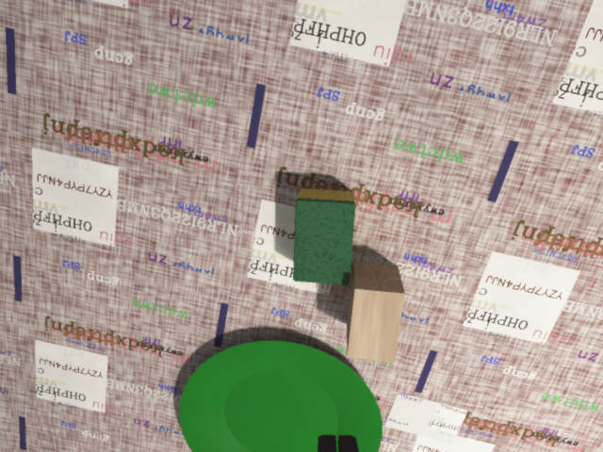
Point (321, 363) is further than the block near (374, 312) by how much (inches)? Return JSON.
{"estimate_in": 3.2}
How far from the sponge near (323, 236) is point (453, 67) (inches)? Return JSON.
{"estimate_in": 7.6}
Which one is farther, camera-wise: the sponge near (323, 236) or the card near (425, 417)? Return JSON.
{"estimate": "card"}
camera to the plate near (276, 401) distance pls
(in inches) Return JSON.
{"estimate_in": 21.7}
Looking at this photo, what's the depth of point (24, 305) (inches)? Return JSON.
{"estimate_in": 21.1}
